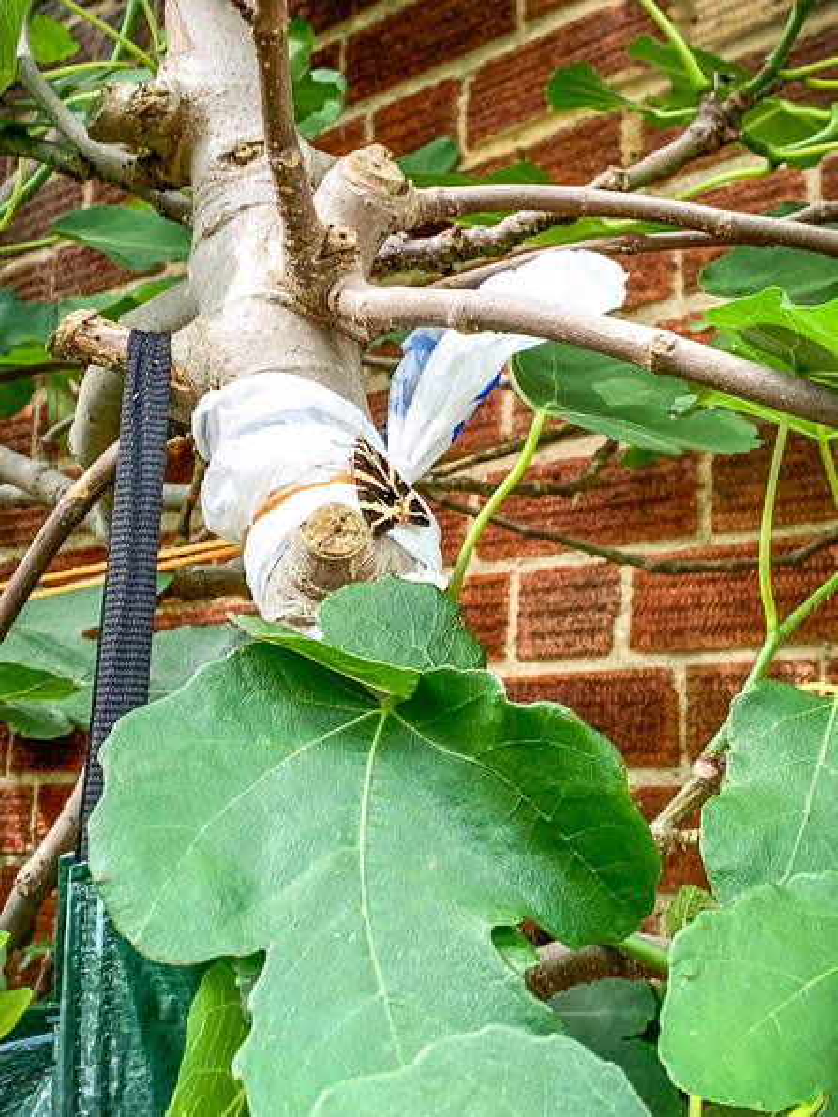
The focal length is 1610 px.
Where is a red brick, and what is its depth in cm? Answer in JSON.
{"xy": [604, 506], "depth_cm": 111.1}
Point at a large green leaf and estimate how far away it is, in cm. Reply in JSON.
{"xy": [627, 402], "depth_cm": 78.2}
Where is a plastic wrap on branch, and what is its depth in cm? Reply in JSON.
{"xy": [321, 428], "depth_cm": 64.7}
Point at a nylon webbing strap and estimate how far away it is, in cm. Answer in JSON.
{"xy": [132, 555], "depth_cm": 62.9}
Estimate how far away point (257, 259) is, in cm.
69.5
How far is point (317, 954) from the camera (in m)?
0.52
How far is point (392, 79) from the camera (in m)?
1.33
